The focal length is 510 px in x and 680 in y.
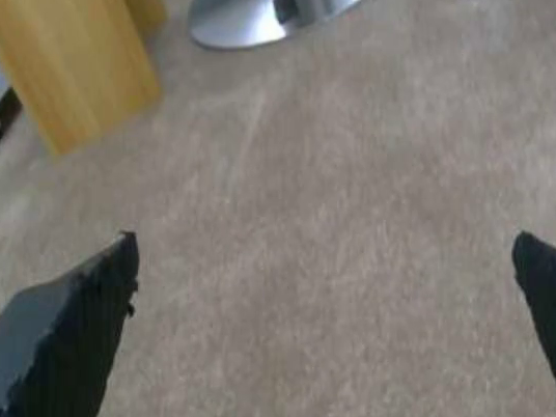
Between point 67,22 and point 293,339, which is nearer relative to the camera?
point 293,339

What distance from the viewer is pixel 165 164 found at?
2.670 ft

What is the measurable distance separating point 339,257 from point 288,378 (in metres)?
0.123

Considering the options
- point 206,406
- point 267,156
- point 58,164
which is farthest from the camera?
point 58,164

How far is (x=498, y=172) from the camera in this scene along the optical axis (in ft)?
1.778

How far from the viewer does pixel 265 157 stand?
28.48 inches

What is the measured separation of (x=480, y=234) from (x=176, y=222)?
0.402m

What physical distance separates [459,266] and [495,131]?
163mm

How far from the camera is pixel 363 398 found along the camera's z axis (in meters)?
0.435

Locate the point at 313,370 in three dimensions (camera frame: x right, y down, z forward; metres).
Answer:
(0.034, 0.117, 0.472)

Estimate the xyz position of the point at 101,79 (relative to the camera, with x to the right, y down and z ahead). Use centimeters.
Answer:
(-32.5, -17.6, 94.7)

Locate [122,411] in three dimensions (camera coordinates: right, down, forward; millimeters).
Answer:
(-165, 163, 528)

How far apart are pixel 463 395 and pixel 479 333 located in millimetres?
51

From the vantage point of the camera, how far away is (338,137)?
0.686 metres

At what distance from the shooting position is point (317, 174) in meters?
0.654

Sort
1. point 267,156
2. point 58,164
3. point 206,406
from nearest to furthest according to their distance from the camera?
point 206,406
point 267,156
point 58,164

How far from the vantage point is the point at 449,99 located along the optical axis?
651 millimetres

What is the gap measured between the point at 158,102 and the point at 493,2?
0.586 m

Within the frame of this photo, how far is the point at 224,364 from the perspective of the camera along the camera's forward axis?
51.8cm

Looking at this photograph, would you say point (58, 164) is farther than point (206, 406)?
Yes

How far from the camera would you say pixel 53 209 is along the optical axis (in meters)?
0.865

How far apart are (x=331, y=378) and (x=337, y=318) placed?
0.054 metres

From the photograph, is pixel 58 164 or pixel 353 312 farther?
pixel 58 164
